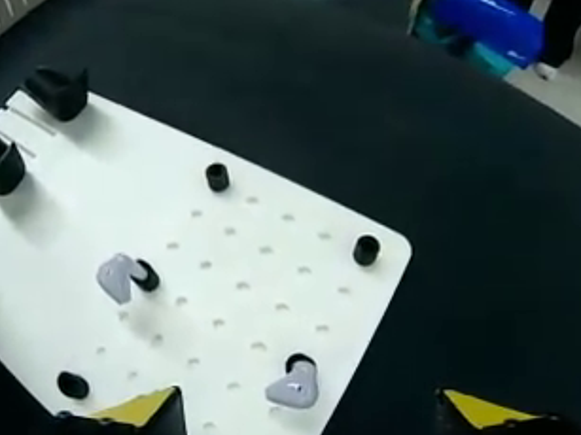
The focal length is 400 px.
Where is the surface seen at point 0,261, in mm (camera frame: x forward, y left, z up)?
(178, 161, -21)

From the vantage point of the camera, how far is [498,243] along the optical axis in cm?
19.5

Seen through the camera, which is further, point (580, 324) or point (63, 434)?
point (580, 324)

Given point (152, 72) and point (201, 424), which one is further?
point (152, 72)

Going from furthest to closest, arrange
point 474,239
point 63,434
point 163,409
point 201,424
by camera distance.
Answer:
1. point 474,239
2. point 201,424
3. point 163,409
4. point 63,434

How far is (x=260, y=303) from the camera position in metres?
0.170

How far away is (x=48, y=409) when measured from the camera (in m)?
0.142

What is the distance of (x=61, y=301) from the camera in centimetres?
16.8

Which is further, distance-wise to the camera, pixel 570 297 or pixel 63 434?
pixel 570 297

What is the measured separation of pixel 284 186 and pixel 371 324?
0.080 meters

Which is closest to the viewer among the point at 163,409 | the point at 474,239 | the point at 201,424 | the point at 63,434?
the point at 63,434

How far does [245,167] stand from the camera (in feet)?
0.674

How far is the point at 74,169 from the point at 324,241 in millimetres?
148

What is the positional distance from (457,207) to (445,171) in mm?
24

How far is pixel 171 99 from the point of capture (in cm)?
24.4

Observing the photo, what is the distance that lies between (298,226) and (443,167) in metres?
0.096

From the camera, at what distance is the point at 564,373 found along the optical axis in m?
0.157

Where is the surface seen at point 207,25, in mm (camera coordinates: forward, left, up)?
(288, 67, 154)

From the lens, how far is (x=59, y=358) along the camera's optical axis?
6.08 inches

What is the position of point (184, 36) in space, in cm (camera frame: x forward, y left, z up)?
(28.1, 8.3, 14.1)

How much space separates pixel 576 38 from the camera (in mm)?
1728

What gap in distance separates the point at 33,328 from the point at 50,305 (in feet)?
0.049

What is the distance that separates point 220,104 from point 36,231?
0.133 meters
